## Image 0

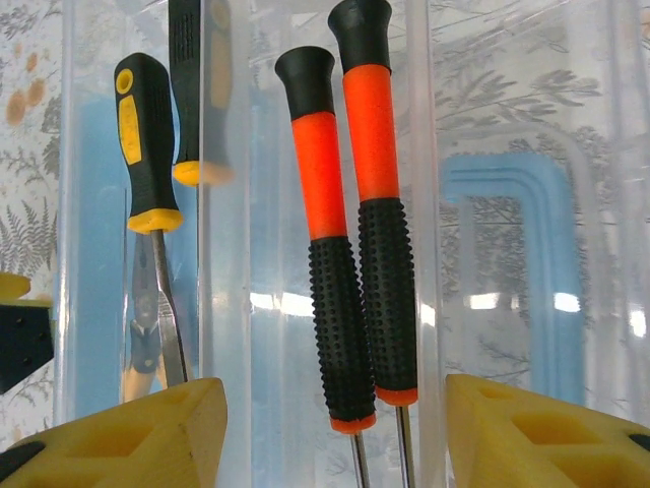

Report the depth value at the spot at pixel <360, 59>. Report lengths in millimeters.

111

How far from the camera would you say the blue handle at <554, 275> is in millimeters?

198

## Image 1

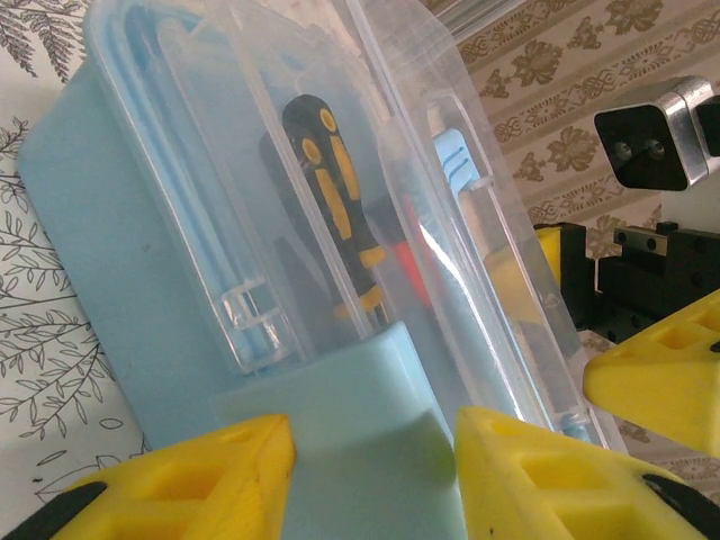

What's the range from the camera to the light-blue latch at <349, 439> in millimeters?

92

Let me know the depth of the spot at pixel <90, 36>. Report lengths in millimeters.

111

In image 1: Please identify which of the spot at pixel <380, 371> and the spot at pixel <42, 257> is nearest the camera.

spot at pixel <380, 371>

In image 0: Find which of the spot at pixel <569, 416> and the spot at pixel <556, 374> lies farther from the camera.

spot at pixel <556, 374>

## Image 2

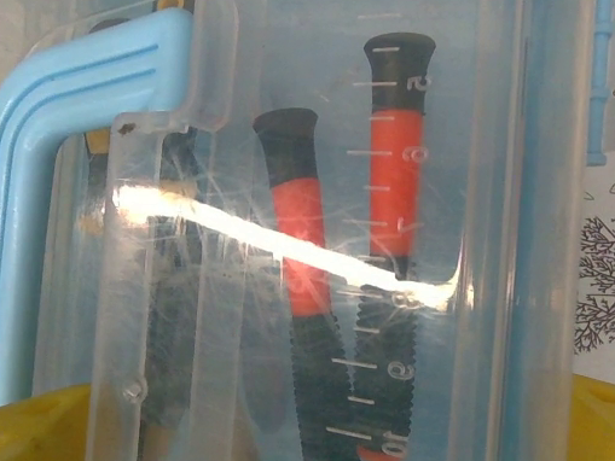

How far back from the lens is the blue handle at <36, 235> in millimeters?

100

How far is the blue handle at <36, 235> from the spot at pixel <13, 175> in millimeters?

13

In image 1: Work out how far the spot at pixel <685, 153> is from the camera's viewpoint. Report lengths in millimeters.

175

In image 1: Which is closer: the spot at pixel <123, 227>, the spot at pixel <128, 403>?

spot at pixel <123, 227>

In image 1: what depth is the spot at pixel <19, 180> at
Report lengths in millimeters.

148

